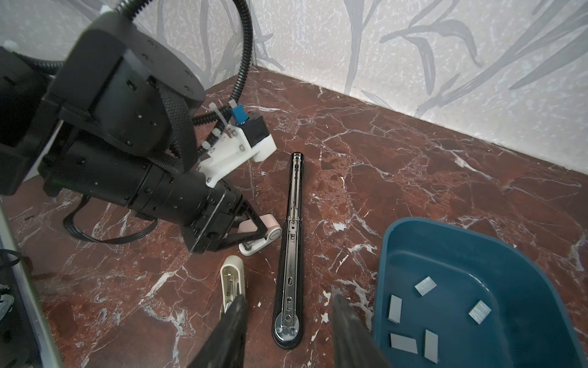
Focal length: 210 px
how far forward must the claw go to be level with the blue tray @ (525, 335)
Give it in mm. 63 mm.
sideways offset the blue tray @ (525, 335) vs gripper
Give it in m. 0.251 m right.
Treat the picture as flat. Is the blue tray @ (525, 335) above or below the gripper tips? Below.
